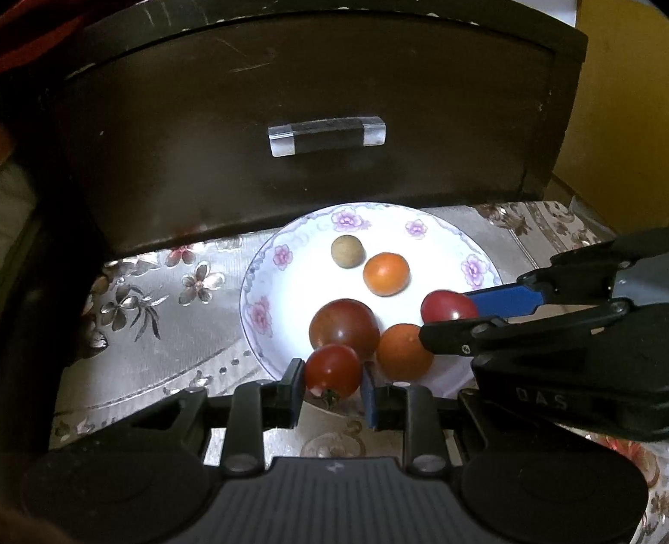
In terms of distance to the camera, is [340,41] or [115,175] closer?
[340,41]

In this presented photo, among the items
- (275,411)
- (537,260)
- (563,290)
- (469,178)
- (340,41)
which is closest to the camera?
(275,411)

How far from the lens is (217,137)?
22.2 centimetres

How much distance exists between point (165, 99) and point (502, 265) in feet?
1.00

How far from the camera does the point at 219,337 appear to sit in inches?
8.63

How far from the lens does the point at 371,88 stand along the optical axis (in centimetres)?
21.8

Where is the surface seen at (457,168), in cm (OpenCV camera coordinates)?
(11.9, -10.2, 28.4)

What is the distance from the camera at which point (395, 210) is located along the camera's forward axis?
263mm

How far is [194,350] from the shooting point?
21.1cm

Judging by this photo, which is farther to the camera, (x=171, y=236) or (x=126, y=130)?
(x=171, y=236)

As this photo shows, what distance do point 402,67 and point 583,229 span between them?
0.28 metres

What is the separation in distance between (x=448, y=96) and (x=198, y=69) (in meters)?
0.20

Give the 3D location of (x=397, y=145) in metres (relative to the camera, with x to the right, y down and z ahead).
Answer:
(0.053, -0.109, 0.258)

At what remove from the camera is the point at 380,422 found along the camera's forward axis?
98 mm

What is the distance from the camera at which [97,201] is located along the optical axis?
0.23 meters

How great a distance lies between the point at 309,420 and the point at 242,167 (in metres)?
0.20

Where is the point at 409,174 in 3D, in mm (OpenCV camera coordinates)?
(69, -90, 281)

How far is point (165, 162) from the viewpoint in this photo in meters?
0.22

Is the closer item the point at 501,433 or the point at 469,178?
the point at 501,433

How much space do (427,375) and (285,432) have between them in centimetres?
9.2

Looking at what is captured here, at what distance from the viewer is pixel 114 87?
16.5cm

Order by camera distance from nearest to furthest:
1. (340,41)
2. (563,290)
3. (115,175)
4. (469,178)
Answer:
1. (563,290)
2. (340,41)
3. (115,175)
4. (469,178)

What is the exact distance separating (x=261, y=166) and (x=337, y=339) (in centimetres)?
15.7
